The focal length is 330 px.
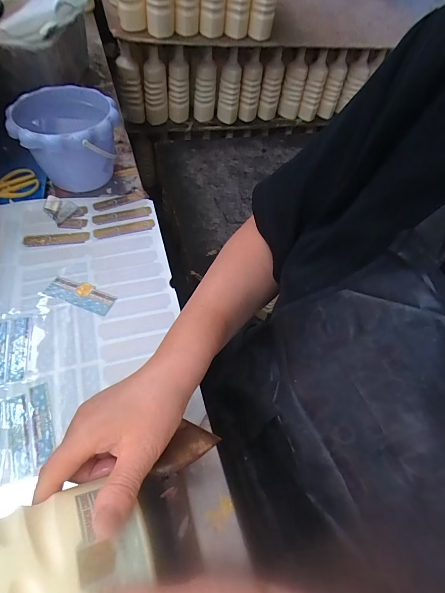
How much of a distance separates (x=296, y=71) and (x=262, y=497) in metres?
1.460

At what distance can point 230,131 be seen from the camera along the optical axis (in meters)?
1.331

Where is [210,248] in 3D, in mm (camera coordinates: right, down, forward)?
(-32, -126, 862)

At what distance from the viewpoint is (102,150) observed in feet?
1.550

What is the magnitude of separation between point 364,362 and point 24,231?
0.497 meters

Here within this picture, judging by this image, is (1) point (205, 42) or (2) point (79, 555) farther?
(1) point (205, 42)

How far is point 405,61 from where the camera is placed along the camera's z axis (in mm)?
215

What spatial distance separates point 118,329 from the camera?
0.409 m

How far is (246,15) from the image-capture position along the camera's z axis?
3.712ft

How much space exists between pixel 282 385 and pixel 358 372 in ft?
0.193

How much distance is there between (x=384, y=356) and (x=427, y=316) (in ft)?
0.120

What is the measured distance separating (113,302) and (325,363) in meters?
0.294

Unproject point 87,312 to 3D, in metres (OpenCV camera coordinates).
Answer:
(-0.174, 0.020, 0.418)

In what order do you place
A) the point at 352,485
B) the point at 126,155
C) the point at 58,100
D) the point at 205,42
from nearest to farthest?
the point at 352,485, the point at 58,100, the point at 126,155, the point at 205,42

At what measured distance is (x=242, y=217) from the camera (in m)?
0.937

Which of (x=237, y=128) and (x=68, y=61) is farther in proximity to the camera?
(x=237, y=128)

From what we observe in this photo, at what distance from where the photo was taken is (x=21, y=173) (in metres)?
0.523

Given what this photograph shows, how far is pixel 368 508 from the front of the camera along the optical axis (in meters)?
0.218

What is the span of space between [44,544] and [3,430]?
19.1cm

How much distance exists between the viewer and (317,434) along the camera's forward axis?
242 mm

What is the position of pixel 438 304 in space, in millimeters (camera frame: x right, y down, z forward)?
(128, 5, 193)

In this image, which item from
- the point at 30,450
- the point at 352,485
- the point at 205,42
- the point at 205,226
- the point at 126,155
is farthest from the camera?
the point at 205,42

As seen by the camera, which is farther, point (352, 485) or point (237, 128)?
point (237, 128)
